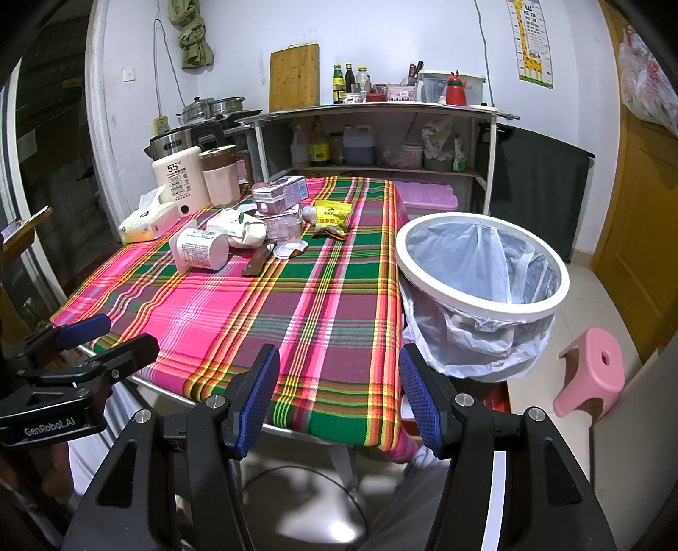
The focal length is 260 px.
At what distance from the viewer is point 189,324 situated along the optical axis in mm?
233

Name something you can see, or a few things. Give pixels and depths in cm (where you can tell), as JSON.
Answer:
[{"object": "brown wrapper", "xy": [257, 264], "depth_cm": 30.3}, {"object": "white bin", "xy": [481, 262], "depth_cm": 39.3}, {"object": "tipped white cup", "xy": [199, 254], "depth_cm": 29.1}, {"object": "yellow snack packet", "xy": [332, 213], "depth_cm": 34.5}, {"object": "pink stool", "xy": [592, 373]}]

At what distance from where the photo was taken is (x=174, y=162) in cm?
45.8

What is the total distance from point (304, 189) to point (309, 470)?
0.61 metres

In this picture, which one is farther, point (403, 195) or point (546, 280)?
point (403, 195)

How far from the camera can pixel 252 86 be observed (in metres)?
1.20

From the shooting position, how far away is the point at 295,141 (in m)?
1.23

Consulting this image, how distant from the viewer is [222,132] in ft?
1.71

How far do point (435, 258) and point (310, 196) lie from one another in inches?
11.07

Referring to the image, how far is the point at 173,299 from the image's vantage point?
27.4 cm

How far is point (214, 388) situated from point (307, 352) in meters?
0.08

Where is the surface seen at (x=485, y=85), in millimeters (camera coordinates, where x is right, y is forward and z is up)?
(777, 898, 1053)

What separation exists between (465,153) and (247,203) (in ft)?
3.75

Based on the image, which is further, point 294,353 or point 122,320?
point 122,320

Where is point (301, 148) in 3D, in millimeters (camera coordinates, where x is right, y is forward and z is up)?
(-198, 1258, 734)

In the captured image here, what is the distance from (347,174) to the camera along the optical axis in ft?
4.46

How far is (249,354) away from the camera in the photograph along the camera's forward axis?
202 millimetres

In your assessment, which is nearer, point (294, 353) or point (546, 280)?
point (294, 353)
